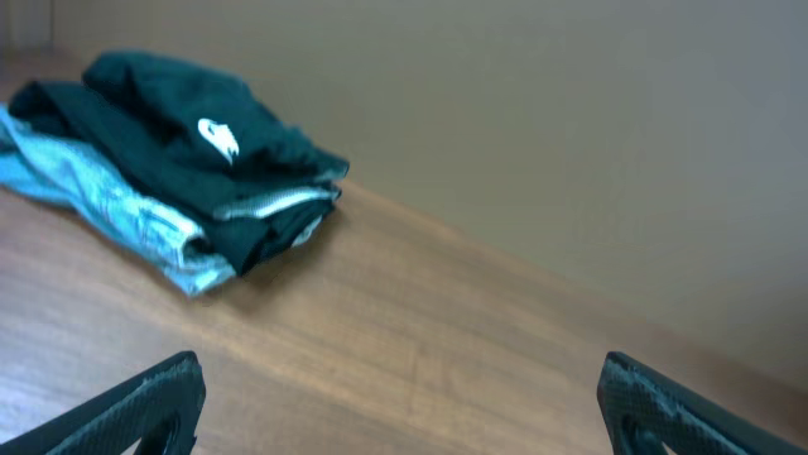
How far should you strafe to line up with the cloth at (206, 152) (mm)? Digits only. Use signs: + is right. -175
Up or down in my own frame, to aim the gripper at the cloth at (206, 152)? down
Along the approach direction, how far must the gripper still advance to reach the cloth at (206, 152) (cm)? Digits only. 28.0
